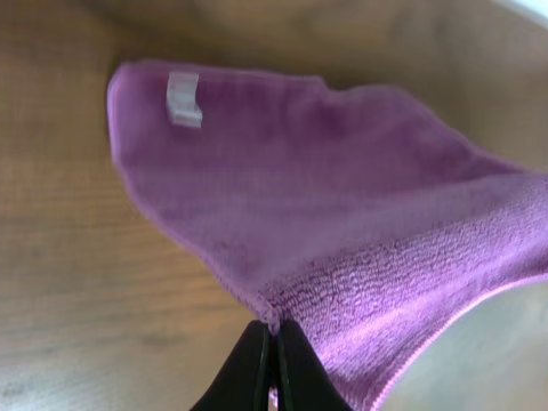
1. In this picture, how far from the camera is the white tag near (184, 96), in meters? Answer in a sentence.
The white tag near (184, 96) sits 0.257m from the camera.
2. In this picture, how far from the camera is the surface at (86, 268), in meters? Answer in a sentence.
The surface at (86, 268) sits 0.233m from the camera.
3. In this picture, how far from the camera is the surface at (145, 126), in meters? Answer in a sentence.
The surface at (145, 126) sits 0.245m from the camera.
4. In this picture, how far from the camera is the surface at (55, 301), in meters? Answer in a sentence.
The surface at (55, 301) sits 0.223m from the camera.
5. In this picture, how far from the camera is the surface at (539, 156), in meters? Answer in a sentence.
The surface at (539, 156) sits 0.686m from the camera.
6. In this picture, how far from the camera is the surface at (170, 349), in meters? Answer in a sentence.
The surface at (170, 349) sits 0.270m from the camera.
